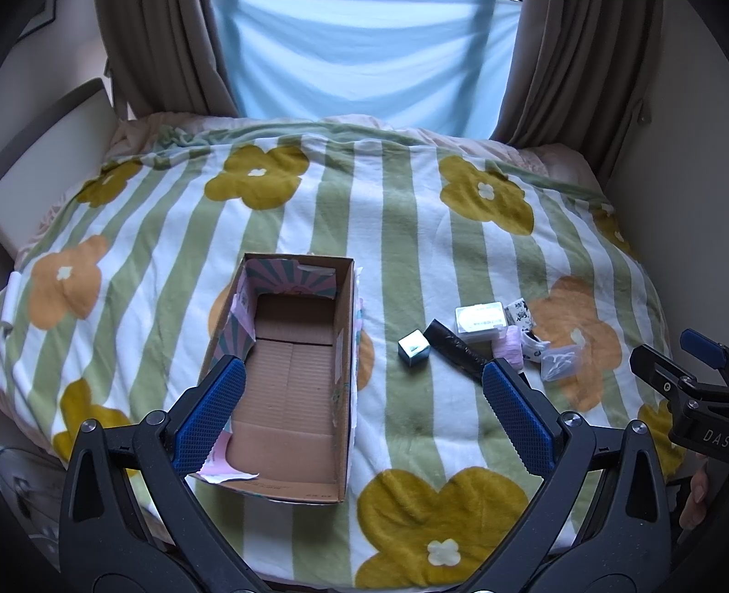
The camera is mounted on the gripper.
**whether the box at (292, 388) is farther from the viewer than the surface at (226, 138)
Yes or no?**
no

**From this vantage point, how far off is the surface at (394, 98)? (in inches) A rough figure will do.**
Maybe 37in.

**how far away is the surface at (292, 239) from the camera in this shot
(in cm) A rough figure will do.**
56cm, roughly.

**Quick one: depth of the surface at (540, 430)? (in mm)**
The depth is 68mm.

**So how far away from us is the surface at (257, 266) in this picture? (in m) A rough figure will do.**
Close to 0.43m.

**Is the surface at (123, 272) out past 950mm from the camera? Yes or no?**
no

